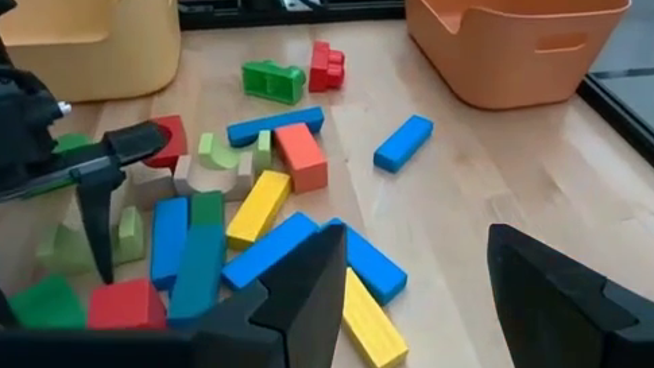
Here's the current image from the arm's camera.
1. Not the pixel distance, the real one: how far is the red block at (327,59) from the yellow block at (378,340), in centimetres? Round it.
Somewhere around 32 cm.
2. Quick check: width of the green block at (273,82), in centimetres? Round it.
That'd be about 4 cm.
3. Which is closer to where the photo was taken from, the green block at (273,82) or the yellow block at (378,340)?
Going with the yellow block.
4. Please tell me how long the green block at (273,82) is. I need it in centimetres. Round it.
I'd say 7 cm.
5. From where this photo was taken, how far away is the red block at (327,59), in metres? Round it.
0.50 m, roughly.
